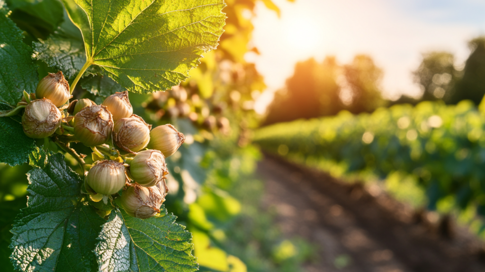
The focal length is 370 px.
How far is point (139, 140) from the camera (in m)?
0.181
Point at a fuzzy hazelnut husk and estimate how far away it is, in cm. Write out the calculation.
Pixel: (143, 200)
Edge pixels: (121, 205), (166, 193)
Span in pixels = sqrt((166 - 121)**2 + (205 - 193)**2) = 47 px
Real span ~ 2.2 cm
Depth = focal length * real span / span in pixels = 370 * 2.2 / 47 = 17.3 cm
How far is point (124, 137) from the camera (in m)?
0.178
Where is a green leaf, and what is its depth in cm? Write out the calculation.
Pixel: (55, 223)
Edge pixels: (54, 270), (57, 153)
Span in pixels = sqrt((57 - 54)**2 + (270 - 153)**2) = 117 px
Real span ~ 5.7 cm
Depth = focal length * real span / span in pixels = 370 * 5.7 / 117 = 18.0 cm
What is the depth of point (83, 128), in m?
0.170
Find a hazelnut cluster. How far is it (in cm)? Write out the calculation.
Pixel: (107, 142)
Edge pixels: (36, 90), (167, 190)
Span in pixels = sqrt((167 - 36)**2 + (190 - 90)**2) = 165 px
Real span ~ 7.9 cm
Depth = focal length * real span / span in pixels = 370 * 7.9 / 165 = 17.7 cm
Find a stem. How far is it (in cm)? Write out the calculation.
Pixel: (71, 153)
Edge pixels: (55, 138), (84, 170)
Span in pixels = sqrt((84 - 55)**2 + (170 - 138)**2) = 43 px
Real span ~ 2.2 cm
Depth = focal length * real span / span in pixels = 370 * 2.2 / 43 = 18.9 cm
